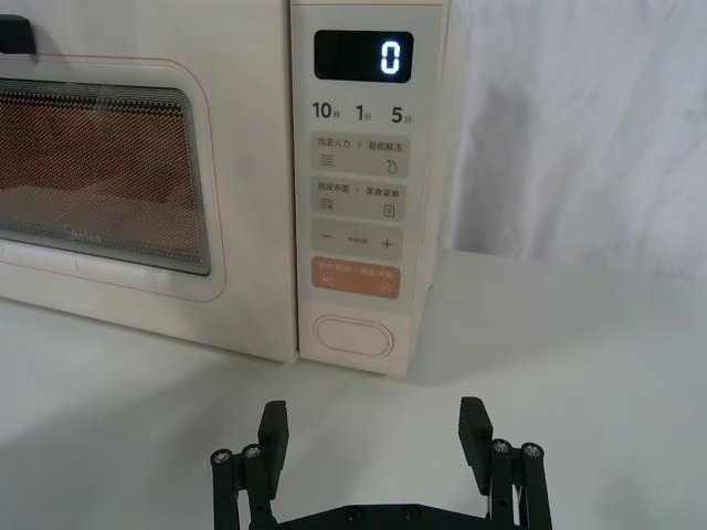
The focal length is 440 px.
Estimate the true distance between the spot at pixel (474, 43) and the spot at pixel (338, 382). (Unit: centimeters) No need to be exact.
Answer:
roughly 44 centimeters
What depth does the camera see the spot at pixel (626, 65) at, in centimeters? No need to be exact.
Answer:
Its depth is about 49 centimeters.
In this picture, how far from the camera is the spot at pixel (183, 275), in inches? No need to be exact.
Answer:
Looks like 13 inches.
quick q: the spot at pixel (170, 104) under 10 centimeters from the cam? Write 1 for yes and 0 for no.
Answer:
0
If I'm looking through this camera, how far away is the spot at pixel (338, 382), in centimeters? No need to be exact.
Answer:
32 centimeters, roughly.
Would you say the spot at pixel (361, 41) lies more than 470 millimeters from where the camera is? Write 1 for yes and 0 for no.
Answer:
0
